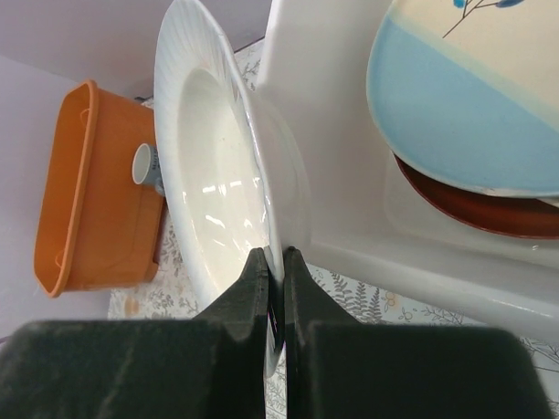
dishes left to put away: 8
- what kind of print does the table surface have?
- a small floral, leafy print
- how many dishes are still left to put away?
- there are 8 dishes left to put away.
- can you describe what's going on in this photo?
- a dark gripper is holding a shiny white dish by its edge, tilted almost upright. to the right there's a white container with more dishes in it, and to the left there's a plastic tub with a small cup beside it.
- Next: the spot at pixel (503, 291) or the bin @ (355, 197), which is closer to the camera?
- The spot at pixel (503, 291)
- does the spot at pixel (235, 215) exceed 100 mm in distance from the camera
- Yes
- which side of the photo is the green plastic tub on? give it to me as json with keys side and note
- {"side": "left", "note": "the tub is orange, not green"}
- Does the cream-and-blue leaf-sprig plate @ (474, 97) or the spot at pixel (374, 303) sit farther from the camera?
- The spot at pixel (374, 303)
